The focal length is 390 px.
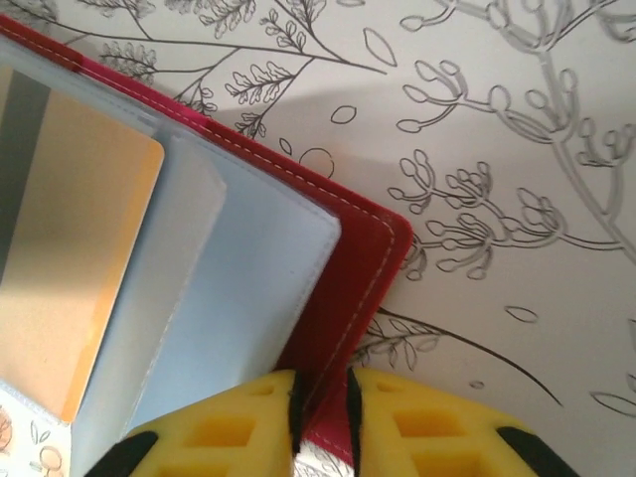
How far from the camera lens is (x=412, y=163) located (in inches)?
3.56

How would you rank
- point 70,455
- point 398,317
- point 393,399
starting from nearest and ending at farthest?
point 393,399 < point 398,317 < point 70,455

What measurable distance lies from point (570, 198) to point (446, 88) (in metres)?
0.04

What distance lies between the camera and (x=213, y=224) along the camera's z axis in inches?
3.58

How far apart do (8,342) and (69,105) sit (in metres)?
0.07

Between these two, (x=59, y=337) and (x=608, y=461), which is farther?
(x=59, y=337)

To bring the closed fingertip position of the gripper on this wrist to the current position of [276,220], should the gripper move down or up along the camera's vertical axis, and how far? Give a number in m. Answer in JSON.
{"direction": "up", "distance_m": 0.040}

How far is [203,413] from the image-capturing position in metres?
0.07

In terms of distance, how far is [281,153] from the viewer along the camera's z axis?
98 millimetres

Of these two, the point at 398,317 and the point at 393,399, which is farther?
the point at 398,317

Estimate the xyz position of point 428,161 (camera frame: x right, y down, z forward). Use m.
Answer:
(0.025, -0.018, 0.090)

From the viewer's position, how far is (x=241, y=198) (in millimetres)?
89

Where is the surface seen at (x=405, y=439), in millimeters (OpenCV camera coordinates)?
(13, 32, 61)

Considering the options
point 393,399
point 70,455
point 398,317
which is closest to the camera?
point 393,399

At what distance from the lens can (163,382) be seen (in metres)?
0.10

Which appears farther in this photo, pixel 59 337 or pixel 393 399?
pixel 59 337

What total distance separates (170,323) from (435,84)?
8.5cm

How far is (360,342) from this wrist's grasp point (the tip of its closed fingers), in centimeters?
1.3

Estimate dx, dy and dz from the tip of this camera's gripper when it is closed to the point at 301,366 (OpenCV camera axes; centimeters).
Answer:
(-0.6, -0.4, 0.2)

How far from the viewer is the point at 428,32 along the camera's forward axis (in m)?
0.09

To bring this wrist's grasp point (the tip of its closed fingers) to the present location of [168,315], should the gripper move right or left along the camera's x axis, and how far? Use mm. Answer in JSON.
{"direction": "left", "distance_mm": 39}

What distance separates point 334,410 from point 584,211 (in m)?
0.07

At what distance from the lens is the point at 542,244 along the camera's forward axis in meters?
0.09

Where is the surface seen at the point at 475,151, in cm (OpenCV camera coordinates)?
(3.5, -1.9, 8.7)

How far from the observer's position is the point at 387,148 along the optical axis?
92 millimetres

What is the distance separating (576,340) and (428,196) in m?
0.04

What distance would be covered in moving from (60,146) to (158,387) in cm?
6.6
